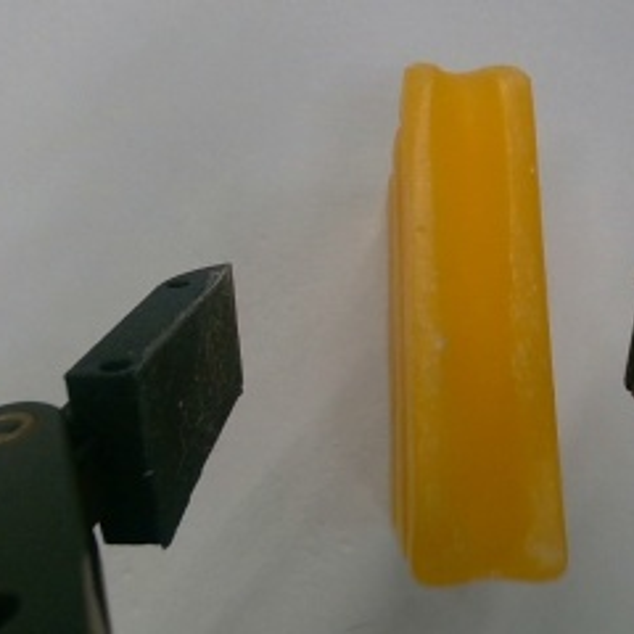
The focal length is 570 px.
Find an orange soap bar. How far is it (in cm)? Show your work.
Position in the image: (474, 429)
Edges: (445, 72), (483, 576)
Size in pixels = √((483 - 445)² + (576 - 72)²) = 505 px
Physical size ≈ 10.5 cm
Depth = focal length × physical size / size in pixels = 570 × 10.5 / 505 = 11.9 cm
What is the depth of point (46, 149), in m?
0.188
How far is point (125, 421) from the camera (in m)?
0.071
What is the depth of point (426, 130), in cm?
12.4
